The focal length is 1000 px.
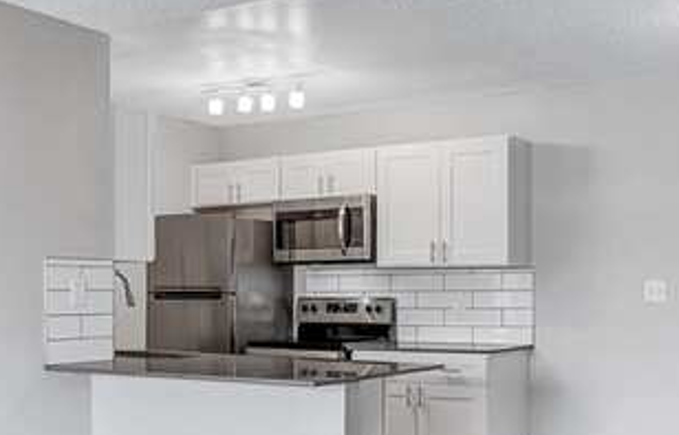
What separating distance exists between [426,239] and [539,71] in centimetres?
112

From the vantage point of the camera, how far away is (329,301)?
6405 millimetres

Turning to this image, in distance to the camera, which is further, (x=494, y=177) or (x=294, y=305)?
(x=294, y=305)

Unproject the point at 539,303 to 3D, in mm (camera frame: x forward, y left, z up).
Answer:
(5692, -1146, -495)

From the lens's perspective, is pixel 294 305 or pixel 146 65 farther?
pixel 294 305

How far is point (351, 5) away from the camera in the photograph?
13.6 ft

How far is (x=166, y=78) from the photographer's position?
5504 millimetres

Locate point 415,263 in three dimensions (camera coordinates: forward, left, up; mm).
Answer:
(5783, -442, -271)

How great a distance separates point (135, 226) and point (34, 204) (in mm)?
415

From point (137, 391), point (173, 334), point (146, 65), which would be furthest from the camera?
point (173, 334)

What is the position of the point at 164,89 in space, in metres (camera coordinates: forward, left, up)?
(5.80, 1.00, 0.73)

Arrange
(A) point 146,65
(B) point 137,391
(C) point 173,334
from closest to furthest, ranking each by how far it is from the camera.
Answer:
(B) point 137,391, (A) point 146,65, (C) point 173,334

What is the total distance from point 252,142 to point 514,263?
2243 mm

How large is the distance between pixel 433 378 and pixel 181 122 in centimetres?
260

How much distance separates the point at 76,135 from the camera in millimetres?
4309

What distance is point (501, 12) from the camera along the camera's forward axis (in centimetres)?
426

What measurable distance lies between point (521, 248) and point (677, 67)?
4.13 feet

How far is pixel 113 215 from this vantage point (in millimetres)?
4427

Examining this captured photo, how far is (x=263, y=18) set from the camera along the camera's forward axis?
14.2ft

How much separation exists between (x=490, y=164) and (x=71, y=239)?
7.79ft

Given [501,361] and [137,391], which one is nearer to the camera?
[137,391]

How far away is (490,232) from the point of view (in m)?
5.51

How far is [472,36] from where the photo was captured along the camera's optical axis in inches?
183
